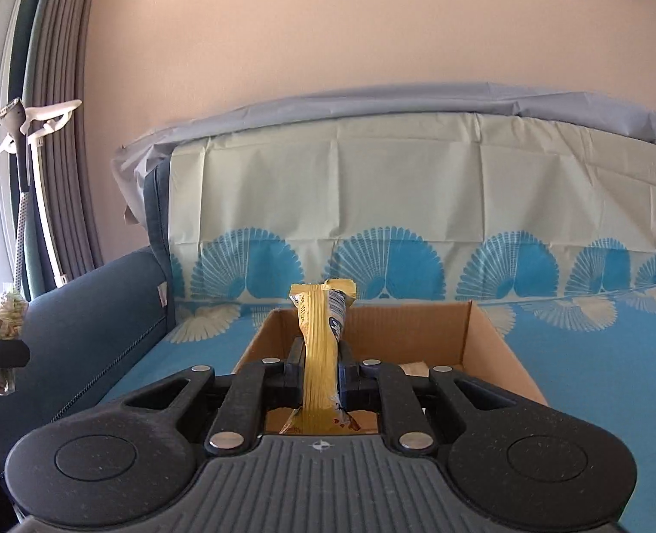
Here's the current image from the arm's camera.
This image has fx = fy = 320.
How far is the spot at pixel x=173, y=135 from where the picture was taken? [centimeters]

69.8 cm.

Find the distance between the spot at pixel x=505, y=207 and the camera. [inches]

24.7 in.

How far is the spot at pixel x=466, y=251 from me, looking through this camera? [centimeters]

64.9 cm.

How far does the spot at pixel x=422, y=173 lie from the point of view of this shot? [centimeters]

64.4 cm.

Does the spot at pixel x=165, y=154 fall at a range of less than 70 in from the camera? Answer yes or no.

Yes.

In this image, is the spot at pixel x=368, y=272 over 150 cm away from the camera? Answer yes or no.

No.

